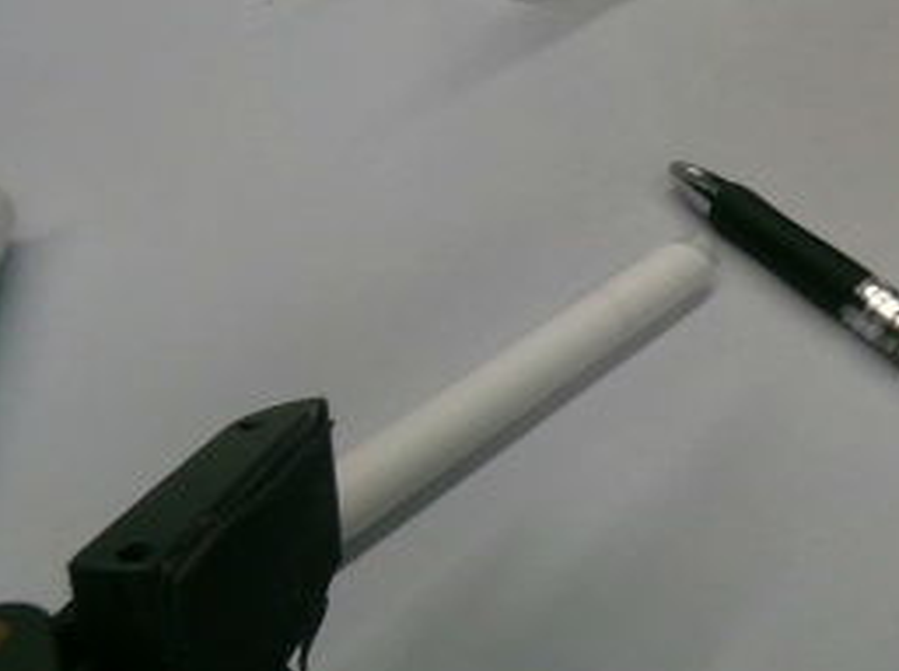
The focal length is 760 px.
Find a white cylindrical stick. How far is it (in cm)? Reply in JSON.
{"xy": [393, 466], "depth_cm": 13.5}
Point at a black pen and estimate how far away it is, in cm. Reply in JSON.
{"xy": [883, 316], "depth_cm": 15.6}
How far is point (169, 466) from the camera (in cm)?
14.4
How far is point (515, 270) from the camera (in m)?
0.172
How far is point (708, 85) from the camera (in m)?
0.211
